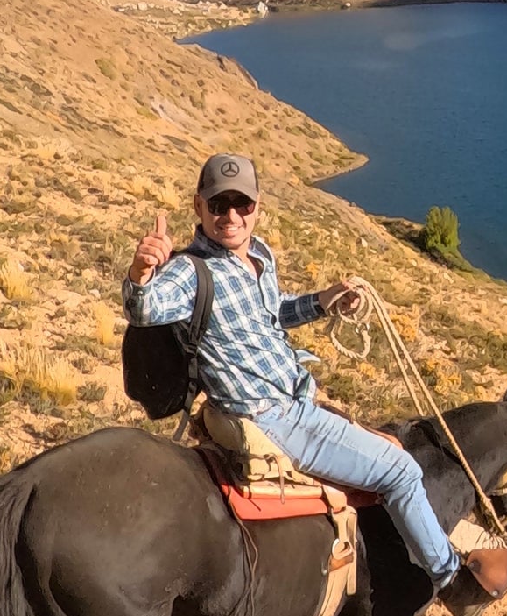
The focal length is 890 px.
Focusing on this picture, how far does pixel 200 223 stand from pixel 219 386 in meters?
0.72

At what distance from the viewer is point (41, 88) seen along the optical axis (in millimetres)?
37103

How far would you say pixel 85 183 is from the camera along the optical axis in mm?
17494

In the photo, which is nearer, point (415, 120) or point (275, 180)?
point (275, 180)

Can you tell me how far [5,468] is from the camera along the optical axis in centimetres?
650

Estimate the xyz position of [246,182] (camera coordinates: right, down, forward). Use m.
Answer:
(-0.02, -0.52, 3.76)

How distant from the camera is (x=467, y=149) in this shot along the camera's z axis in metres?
54.7

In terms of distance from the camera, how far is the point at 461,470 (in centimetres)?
441

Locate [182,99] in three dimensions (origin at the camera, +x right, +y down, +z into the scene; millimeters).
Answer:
(-3608, -11128, 48757)

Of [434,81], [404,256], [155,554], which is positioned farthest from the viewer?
[434,81]

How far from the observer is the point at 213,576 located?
3879 millimetres

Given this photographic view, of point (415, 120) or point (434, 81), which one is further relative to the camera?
point (434, 81)

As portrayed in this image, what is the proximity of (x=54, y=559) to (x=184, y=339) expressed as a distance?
3.21 ft

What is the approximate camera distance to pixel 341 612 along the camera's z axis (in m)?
4.37

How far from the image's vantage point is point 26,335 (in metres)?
9.11

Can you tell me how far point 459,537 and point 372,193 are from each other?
4384 centimetres

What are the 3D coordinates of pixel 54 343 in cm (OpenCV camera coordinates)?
(-188, 35, 904)

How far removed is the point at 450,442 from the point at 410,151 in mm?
52963

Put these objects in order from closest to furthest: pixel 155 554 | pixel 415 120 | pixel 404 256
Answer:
pixel 155 554 → pixel 404 256 → pixel 415 120

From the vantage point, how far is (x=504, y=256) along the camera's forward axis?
36.5 metres

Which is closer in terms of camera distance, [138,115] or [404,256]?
[404,256]

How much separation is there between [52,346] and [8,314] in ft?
2.76

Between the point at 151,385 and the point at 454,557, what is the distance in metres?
1.69
